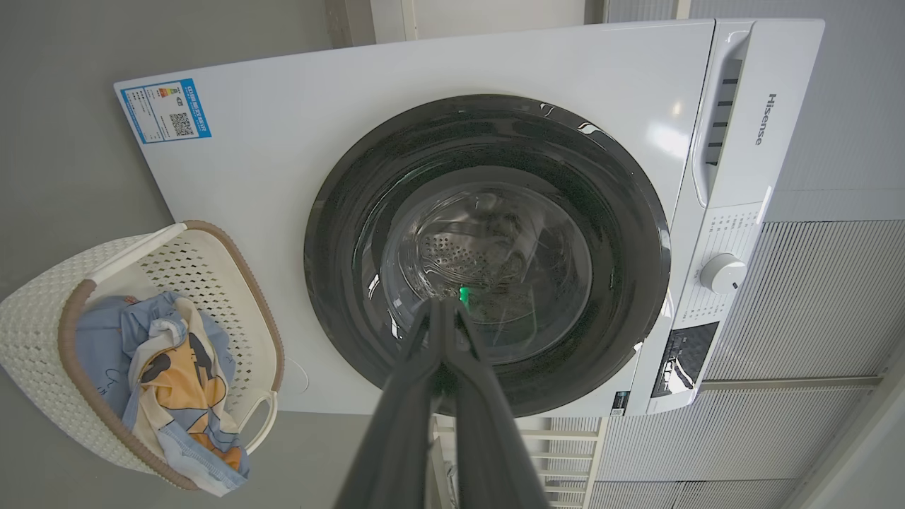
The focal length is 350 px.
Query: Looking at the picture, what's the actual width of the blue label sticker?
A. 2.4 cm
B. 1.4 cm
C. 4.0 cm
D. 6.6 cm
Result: D. 6.6 cm
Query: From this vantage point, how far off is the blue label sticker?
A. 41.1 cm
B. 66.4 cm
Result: A. 41.1 cm
